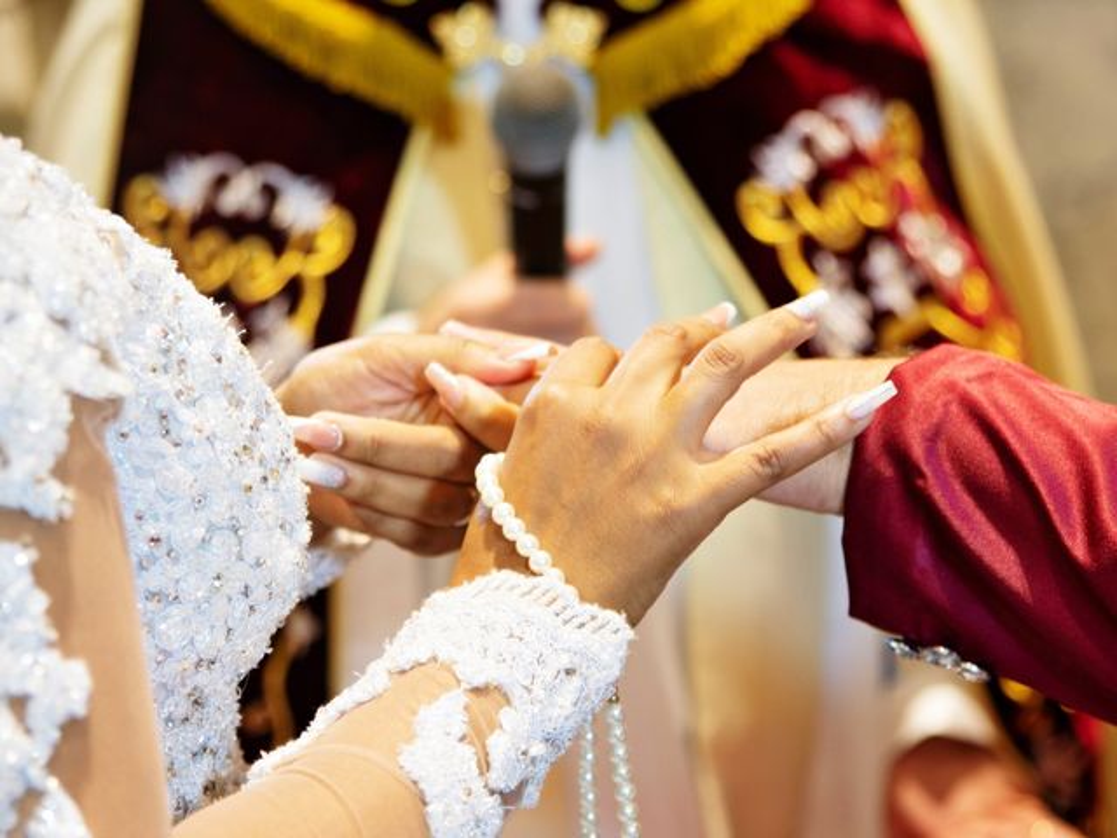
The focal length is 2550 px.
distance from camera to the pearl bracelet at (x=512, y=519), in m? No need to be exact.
That's 1.01 m.
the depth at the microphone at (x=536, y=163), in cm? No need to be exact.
That's 142 cm.
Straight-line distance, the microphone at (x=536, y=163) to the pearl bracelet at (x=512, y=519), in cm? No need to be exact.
44 cm
